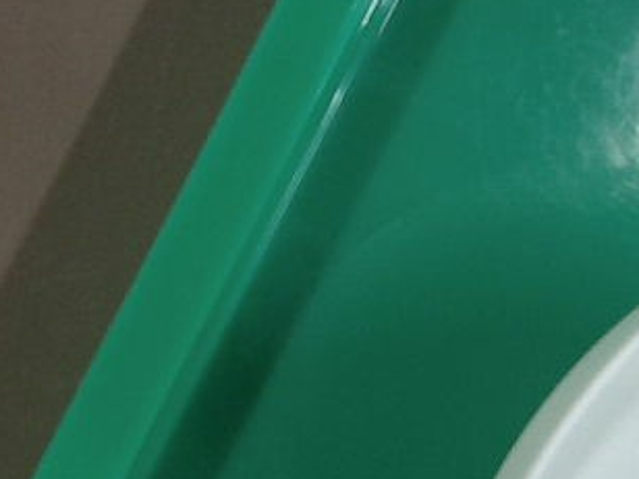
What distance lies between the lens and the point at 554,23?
0.213 m

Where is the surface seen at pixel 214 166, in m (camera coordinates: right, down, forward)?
(-0.018, -0.012, 0.167)

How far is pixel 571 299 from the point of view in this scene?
0.220m

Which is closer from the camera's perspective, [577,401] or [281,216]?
[577,401]

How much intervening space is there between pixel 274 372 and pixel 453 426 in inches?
1.72

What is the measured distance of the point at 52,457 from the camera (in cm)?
16.5

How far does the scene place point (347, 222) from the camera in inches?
8.10

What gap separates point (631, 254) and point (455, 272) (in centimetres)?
4.4

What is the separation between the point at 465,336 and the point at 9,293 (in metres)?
0.097

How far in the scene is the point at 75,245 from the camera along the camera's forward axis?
0.634ft

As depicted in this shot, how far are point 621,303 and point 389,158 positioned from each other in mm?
67

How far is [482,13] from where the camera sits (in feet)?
0.685

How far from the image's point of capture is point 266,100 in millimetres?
169

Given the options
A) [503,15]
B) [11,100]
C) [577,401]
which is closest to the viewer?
[577,401]

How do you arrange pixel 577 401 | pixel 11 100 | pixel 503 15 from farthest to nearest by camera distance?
pixel 503 15 → pixel 11 100 → pixel 577 401

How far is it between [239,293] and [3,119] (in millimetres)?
57

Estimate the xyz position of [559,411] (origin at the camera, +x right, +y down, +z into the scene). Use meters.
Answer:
(0.039, 0.028, 0.156)

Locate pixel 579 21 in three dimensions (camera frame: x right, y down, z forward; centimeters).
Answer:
(5.8, -4.9, 21.4)

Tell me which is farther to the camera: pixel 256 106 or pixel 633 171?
pixel 633 171

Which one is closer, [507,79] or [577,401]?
[577,401]

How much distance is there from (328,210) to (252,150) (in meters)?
0.040

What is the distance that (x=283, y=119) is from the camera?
0.557 ft

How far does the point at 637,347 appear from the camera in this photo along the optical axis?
0.518 feet
